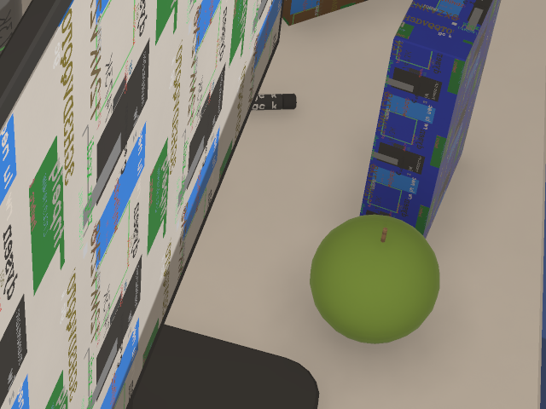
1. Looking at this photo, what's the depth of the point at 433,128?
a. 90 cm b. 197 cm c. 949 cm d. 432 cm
a
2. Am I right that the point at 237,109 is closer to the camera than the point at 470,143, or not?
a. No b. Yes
b
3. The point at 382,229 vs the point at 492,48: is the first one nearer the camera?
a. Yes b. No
a
